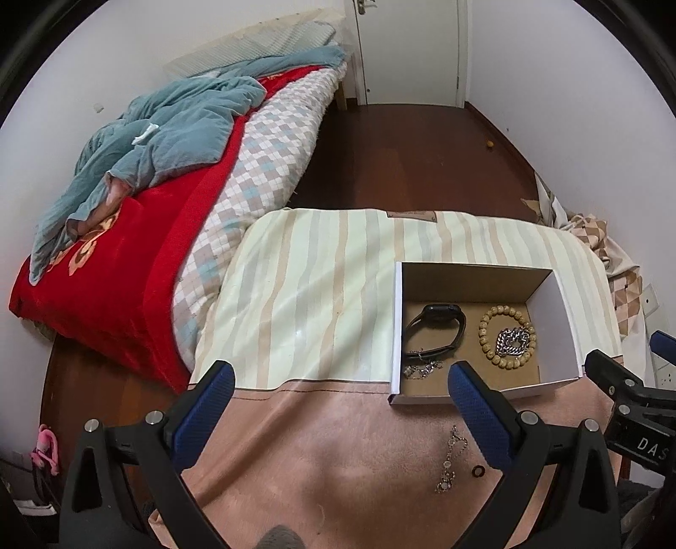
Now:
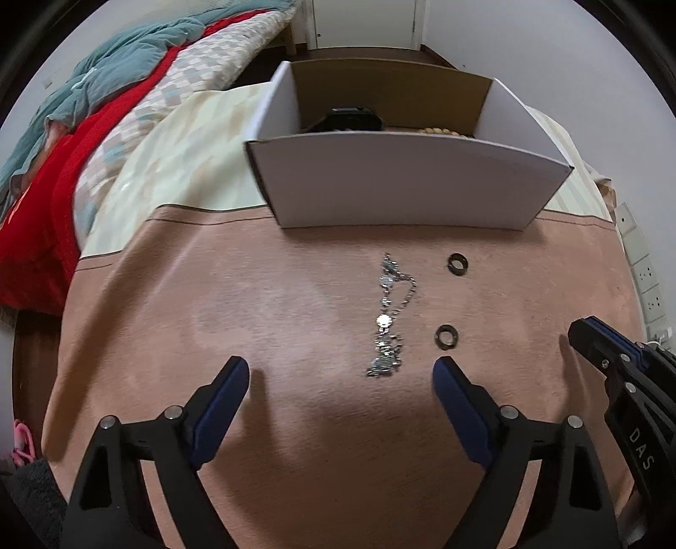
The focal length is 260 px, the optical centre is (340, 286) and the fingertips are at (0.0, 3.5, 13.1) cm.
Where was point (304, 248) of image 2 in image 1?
[405, 420]
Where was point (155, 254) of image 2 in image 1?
[293, 414]
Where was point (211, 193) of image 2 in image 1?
[334, 369]
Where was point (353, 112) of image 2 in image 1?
[445, 311]
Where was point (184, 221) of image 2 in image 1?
[315, 390]
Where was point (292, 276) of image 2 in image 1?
[397, 438]
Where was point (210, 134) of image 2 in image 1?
[316, 288]
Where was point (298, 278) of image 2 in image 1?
[400, 439]
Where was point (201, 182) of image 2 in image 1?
[328, 364]
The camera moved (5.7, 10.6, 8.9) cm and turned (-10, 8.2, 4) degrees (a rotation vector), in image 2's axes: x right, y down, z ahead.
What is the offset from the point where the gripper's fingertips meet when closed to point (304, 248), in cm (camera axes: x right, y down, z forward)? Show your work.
In image 1: (405, 420)
Lens distortion: too large to triangulate
Estimated depth ≈ 15.2 cm
Right of the camera = (x − centre x) × depth / focal length = (304 − 340) × 15.2 / 260 = -2.1 cm
Down from the camera = (y − centre y) × depth / focal length = (248 − 286) × 15.2 / 260 = -2.2 cm
Offset = (right, down, depth) − fingertips = (-2.1, -2.2, 15.2) − (0.0, 3.5, 13.1) = (-2.1, -5.7, 2.1) cm
Between the fingers? no
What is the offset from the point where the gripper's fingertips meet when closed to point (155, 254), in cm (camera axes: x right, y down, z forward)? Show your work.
In image 1: (293, 414)
Lens distortion: too large to triangulate
Estimated depth ≈ 14.3 cm
Right of the camera ≈ -12.6 cm
Down from the camera ≈ -2.2 cm
Offset = (right, down, depth) − fingertips = (-12.6, -2.2, 14.3) − (0.0, 3.5, 13.1) = (-12.6, -5.7, 1.2) cm
Between the fingers? no
